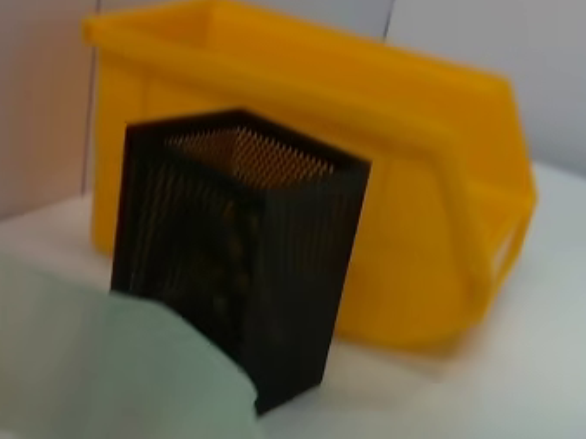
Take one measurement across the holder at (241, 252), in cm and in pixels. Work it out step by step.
True span ≈ 9.7 cm
Edge pixels: (116, 231), (343, 283)
Span in the image = √((343 − 116)² + (283 − 231)²) = 233 px
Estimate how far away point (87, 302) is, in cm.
40.2
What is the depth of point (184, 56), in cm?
48.6
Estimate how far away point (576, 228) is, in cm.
76.9
